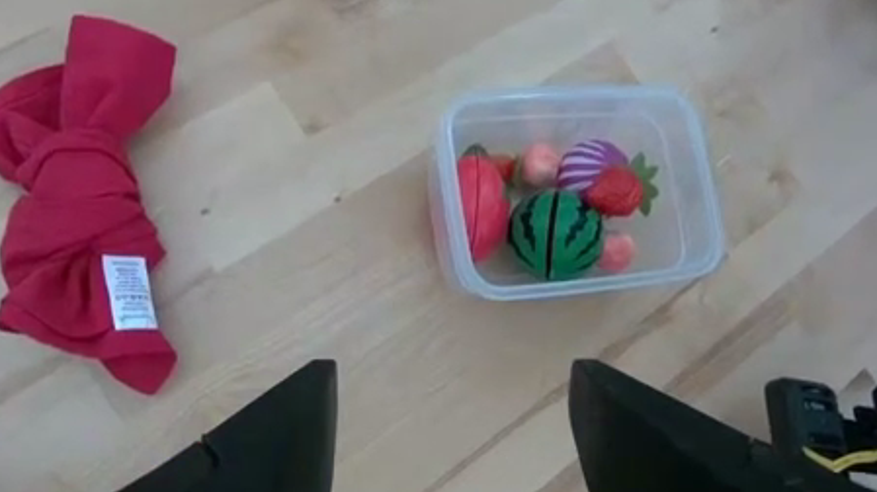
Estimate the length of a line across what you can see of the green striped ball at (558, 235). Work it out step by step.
Physical size: about 5.7 cm
Edges: (510, 235), (602, 235)
Size in pixels = 602 - 510 = 92 px
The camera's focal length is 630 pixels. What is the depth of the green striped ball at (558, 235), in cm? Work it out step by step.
Distance from the camera = focal length * physical size / size in pixels = 630 * 5.7 / 92 = 39.0 cm
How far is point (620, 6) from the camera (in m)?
0.498
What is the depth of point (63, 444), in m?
0.361
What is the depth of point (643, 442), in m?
0.080
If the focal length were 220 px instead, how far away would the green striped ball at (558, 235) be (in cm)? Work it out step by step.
Distance from the camera = focal length * physical size / size in pixels = 220 * 5.7 / 92 = 13.6 cm
